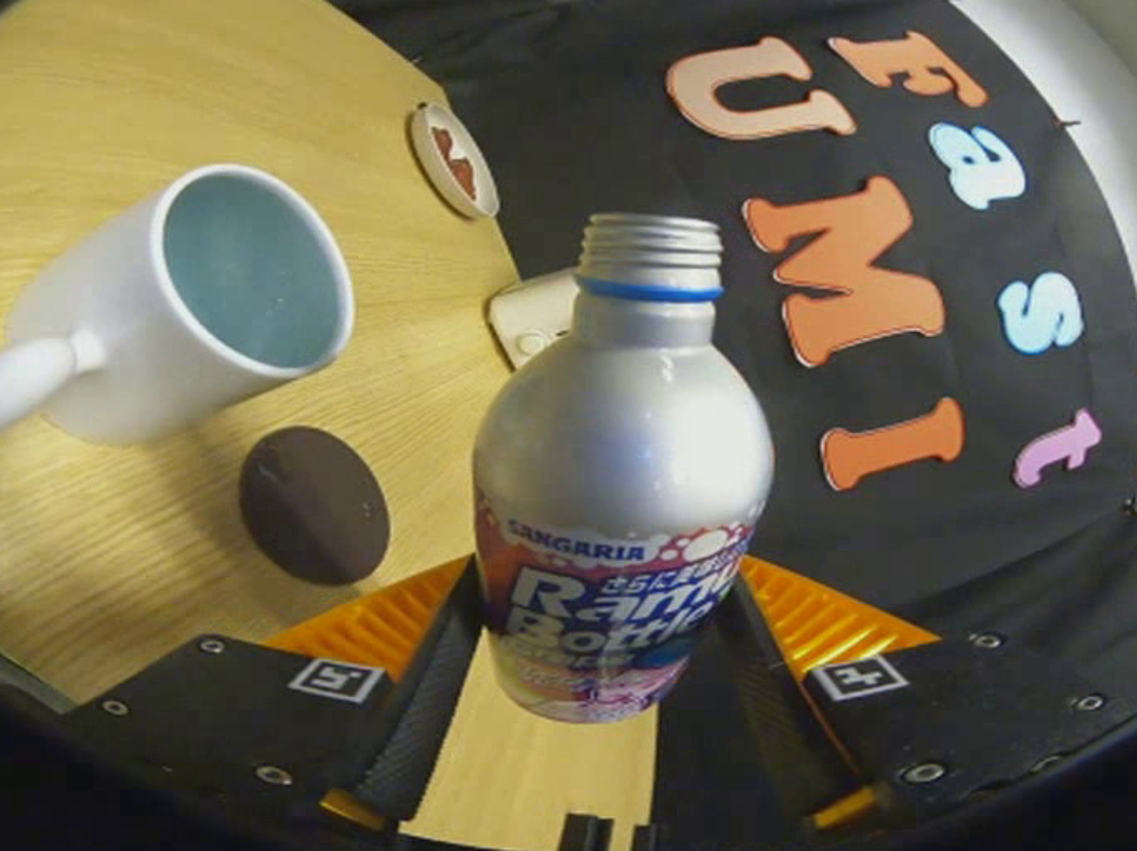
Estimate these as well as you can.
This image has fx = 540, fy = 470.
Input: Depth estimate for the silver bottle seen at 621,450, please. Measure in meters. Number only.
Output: 0.097
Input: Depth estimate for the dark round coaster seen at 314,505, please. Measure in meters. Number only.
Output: 0.227
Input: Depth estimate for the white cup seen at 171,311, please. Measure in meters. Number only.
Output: 0.096
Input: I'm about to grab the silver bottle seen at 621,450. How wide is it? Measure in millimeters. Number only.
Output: 64
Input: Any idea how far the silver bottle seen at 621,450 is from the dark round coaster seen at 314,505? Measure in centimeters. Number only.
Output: 20.0
